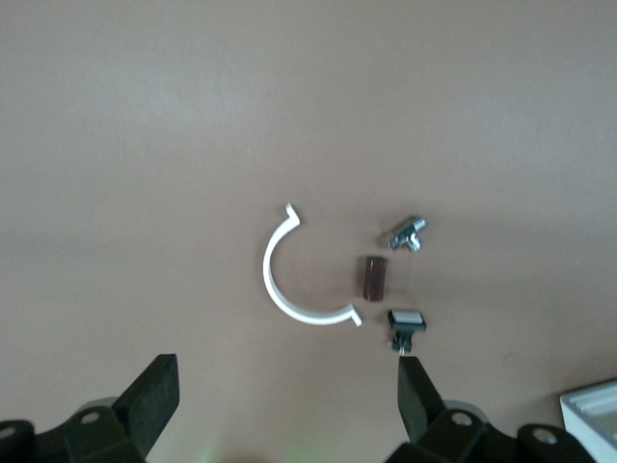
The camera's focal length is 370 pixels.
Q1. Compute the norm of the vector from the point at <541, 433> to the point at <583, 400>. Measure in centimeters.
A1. Approximately 63.0 centimeters.

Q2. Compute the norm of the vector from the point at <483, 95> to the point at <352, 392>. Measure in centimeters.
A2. Approximately 47.4 centimeters.

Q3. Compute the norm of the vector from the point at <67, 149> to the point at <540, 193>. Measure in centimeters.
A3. Approximately 65.6 centimeters.

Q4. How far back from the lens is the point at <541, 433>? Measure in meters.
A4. 0.096 meters.

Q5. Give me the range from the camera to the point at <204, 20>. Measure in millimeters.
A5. The point at <204, 20> sits about 470 millimeters away.

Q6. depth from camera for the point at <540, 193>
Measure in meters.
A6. The camera is 0.524 meters from the point at <540, 193>.

